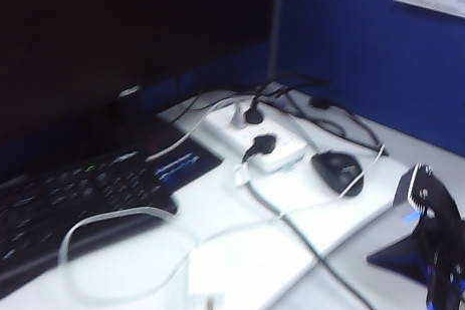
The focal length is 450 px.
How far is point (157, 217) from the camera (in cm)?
63.3
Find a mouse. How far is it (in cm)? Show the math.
Position in the image: (339, 172)
Opposite edges: (325, 184), (355, 158)
Size in pixels = sqrt((355 - 325)^2 + (184 - 158)^2) = 40 px
Physical size ≈ 6.4 cm
Depth = focal length * physical size / size in pixels = 450 * 6.4 / 40 = 72.0 cm
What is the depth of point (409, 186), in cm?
45.9
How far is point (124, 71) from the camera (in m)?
0.597
